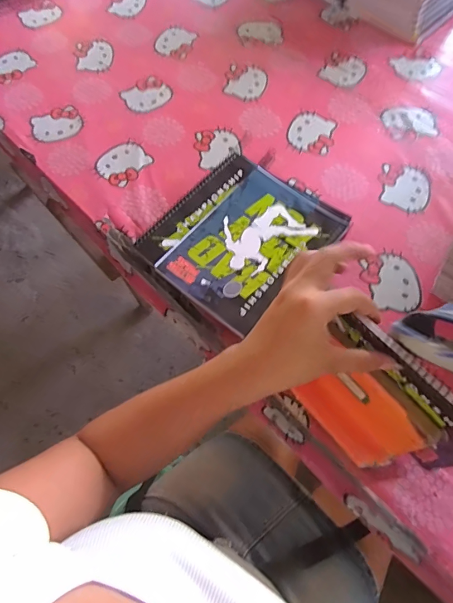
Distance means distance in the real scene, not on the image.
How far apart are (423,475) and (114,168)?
1.846ft

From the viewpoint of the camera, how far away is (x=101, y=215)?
565mm

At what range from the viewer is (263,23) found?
2.465 feet

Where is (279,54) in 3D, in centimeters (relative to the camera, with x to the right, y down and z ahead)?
(9.3, -43.6, 71.3)

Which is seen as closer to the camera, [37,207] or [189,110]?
[189,110]

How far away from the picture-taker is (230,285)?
0.479 m

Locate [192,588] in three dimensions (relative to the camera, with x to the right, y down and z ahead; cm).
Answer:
(-2.1, 17.5, 24.7)

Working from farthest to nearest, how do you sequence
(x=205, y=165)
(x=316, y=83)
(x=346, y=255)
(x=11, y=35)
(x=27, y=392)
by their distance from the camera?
1. (x=27, y=392)
2. (x=11, y=35)
3. (x=316, y=83)
4. (x=205, y=165)
5. (x=346, y=255)

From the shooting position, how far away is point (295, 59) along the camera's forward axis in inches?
27.78

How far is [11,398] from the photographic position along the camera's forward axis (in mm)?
1397

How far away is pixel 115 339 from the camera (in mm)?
1442

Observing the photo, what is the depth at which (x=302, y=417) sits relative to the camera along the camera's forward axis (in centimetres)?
44.3

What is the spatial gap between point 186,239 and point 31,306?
1.202 metres

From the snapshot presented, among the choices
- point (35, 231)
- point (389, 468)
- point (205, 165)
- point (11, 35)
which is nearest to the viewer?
point (389, 468)

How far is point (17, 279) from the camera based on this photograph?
1.529 meters

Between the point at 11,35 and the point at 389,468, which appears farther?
the point at 11,35

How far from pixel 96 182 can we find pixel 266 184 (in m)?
0.251

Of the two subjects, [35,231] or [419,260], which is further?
[35,231]

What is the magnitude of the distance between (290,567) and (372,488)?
6.93 inches

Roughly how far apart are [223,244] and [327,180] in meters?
0.204

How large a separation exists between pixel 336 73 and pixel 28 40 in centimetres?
56.6

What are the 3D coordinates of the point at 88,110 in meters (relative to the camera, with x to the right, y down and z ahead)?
(-0.226, -0.314, 0.664)

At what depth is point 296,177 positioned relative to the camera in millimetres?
589
